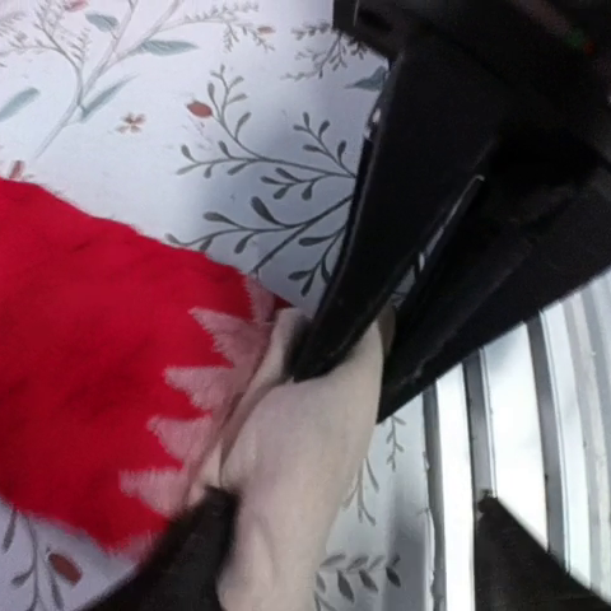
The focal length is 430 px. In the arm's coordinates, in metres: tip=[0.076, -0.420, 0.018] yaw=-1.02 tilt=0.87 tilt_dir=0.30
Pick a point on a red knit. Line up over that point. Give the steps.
Red knit: at (105, 346)
Spot straight below the gripper: (337, 513)
Gap right in the image ≈ -0.060 m
Gap up in the image ≈ 0.037 m
Image right, in the arm's axes = (cos(yaw), sin(yaw)) = (cos(-1.02), sin(-1.02)) = (0.523, -0.852)
Image up, in the arm's axes = (-sin(yaw), cos(yaw)) = (0.852, 0.523)
Move = gap right · image right + gap up · image up = -0.060 · (0.523, -0.852) + 0.037 · (0.852, 0.523) = (0.000, 0.070) m
Target = tip + move = (0.076, -0.420) + (0.000, 0.070) = (0.076, -0.350) m
Length of the move = √(0.000² + 0.070²) = 0.070 m
Lined up to begin with (within 0.02 m)? 0.070 ≥ 0.02, so no
